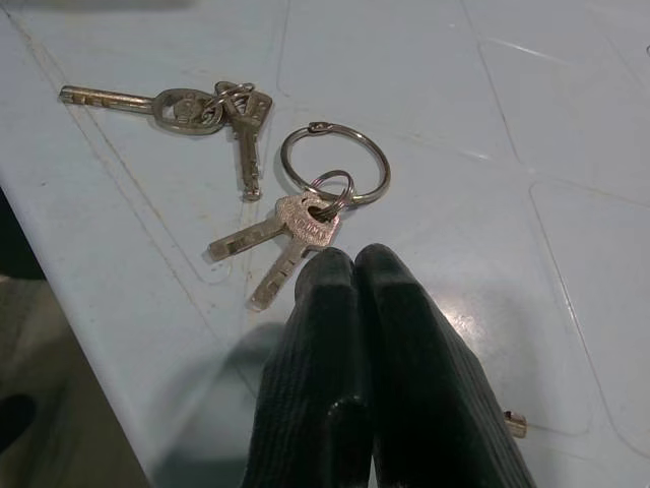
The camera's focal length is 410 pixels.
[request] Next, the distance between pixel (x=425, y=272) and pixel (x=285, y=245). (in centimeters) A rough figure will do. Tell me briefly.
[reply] Taking depth into account, pixel (x=425, y=272) and pixel (x=285, y=245) are 4 centimeters apart.
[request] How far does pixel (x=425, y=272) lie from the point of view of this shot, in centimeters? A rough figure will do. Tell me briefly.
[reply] Looking through the camera, pixel (x=425, y=272) is about 13 centimeters away.
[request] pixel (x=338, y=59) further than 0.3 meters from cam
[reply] Nope.
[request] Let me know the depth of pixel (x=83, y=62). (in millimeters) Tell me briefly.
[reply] Pixel (x=83, y=62) is at a depth of 148 millimeters.
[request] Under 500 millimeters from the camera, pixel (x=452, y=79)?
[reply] Yep.
